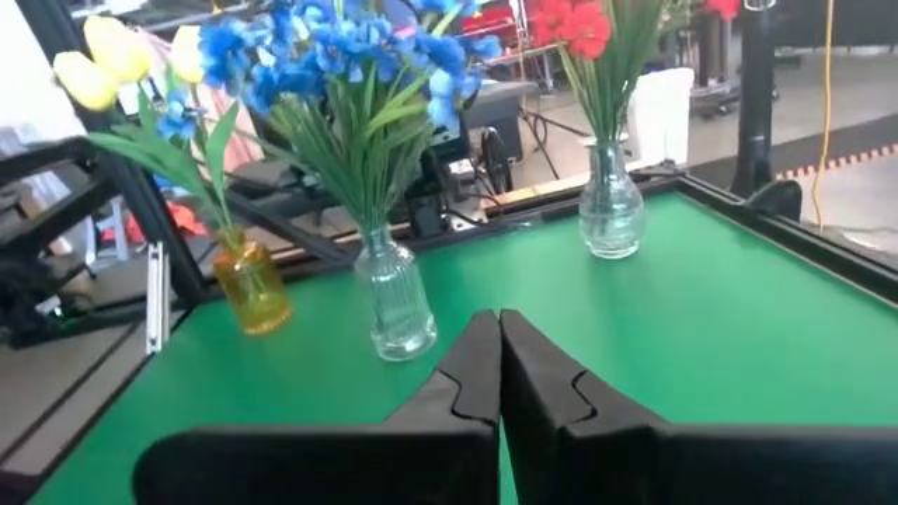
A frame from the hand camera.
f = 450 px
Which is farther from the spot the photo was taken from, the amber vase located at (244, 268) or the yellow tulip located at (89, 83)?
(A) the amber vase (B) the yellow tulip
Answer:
A
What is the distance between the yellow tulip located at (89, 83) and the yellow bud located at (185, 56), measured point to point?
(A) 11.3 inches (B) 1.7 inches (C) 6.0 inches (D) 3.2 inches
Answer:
D
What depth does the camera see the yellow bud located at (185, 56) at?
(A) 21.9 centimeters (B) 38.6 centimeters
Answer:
B
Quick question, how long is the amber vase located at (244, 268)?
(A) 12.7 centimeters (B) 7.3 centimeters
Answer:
A
